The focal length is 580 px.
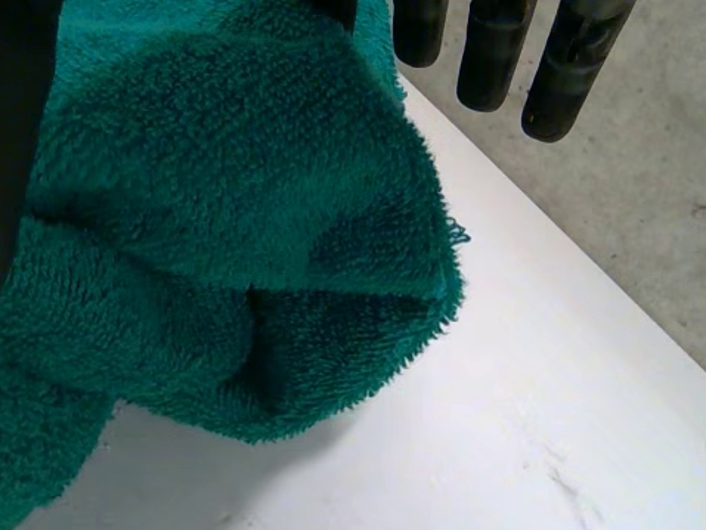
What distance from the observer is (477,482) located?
26.4 cm

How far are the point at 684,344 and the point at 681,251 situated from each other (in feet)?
0.329

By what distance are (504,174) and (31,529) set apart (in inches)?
23.47

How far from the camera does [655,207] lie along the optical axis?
1.996 feet

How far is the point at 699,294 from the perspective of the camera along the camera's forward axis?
2.013ft

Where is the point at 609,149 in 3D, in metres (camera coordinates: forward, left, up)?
(0.611, -0.258, 0.117)

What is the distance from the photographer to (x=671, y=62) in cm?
56.9

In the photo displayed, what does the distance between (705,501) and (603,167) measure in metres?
0.335

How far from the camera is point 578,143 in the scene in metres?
0.622

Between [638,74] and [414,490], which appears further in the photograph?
[638,74]

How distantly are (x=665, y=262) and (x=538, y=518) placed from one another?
0.432 meters

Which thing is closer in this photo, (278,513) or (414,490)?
(278,513)

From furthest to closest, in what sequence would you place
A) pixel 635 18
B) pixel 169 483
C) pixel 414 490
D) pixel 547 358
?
pixel 635 18
pixel 547 358
pixel 414 490
pixel 169 483

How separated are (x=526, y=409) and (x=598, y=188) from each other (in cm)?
36.9

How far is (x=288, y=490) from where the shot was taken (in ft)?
0.645

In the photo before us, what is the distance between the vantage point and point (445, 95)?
0.666 m

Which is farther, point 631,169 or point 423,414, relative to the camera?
point 631,169

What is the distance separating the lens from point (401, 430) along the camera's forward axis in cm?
25.4

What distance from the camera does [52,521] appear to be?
143 millimetres

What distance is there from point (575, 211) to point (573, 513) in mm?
410

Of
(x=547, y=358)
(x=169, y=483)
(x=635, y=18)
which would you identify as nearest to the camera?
(x=169, y=483)

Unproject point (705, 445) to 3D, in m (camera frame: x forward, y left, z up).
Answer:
(0.480, -0.277, -0.143)

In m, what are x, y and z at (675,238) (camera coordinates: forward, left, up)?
(0.608, -0.322, 0.027)
